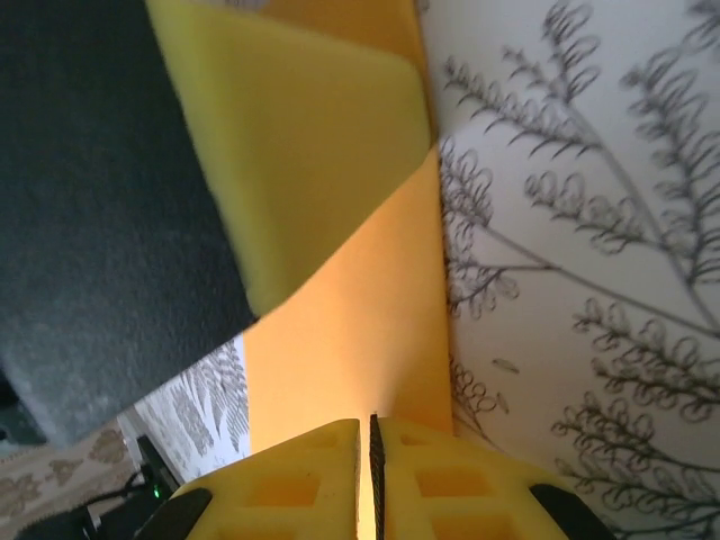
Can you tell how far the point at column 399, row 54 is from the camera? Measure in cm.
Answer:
Looks like 7.2 centimeters.
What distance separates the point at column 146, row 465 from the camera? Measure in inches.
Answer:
I'd estimate 19.2 inches.
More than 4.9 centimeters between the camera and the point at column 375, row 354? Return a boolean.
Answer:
True
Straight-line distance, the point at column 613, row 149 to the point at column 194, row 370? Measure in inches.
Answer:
About 9.2 inches, straight-line.
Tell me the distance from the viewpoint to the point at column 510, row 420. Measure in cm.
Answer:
It's roughly 7.9 centimeters from the lens.
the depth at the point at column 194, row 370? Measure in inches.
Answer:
Roughly 9.4 inches.
